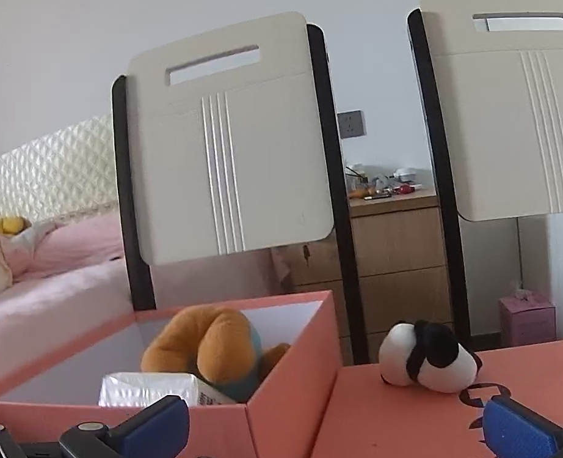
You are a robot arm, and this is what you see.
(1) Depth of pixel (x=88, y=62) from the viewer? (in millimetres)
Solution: 1571 millimetres
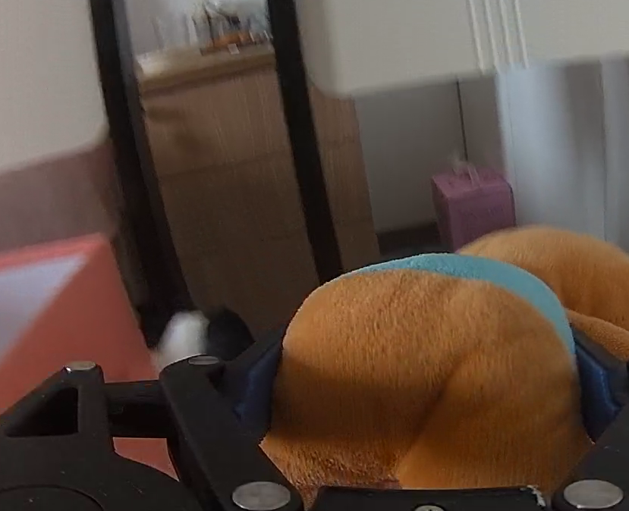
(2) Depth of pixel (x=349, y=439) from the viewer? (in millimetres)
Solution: 101 millimetres
